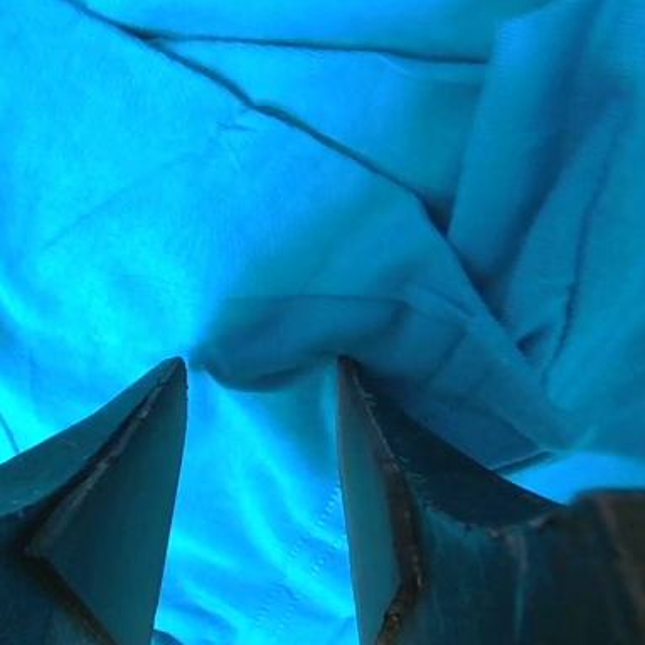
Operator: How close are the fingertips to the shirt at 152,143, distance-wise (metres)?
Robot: Estimated at 0.055 metres.
